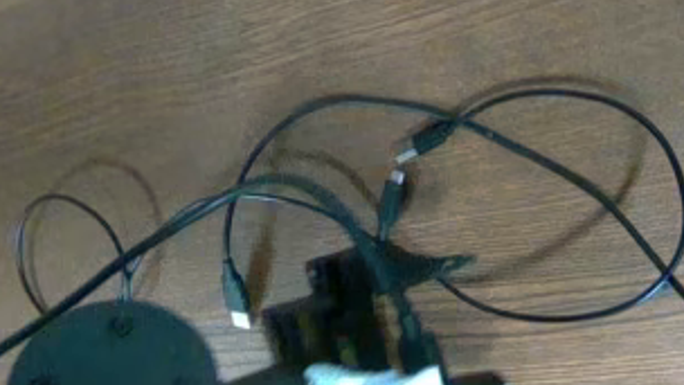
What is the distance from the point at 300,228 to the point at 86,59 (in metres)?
0.194

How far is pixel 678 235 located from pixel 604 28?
111 millimetres

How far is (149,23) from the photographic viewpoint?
0.479m

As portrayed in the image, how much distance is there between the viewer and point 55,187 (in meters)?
0.524

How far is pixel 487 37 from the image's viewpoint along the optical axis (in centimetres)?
38.9

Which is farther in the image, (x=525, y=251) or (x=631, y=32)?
(x=525, y=251)

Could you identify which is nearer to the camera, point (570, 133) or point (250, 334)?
point (570, 133)

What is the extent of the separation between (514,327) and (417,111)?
131 mm

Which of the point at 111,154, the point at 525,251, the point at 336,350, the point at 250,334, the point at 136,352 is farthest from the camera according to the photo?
the point at 111,154

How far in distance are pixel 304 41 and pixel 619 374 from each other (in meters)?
0.256

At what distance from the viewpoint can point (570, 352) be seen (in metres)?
0.385

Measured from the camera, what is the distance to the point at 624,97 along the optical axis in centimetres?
36.2

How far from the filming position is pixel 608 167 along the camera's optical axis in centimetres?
36.9

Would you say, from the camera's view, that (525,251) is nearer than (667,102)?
No

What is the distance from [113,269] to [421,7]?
27.1cm

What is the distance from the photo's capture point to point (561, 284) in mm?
383

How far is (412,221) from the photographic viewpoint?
415 mm

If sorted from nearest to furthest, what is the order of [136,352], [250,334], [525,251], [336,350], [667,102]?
[136,352] < [336,350] < [667,102] < [525,251] < [250,334]

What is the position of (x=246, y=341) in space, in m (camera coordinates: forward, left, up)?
(0.469, 0.060, -0.095)

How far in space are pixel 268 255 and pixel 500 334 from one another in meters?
0.149

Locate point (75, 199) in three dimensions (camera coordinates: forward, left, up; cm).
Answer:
(51.7, 18.5, -0.5)

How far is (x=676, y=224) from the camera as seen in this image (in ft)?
1.173

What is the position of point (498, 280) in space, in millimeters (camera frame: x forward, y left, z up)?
(398, -86, -48)
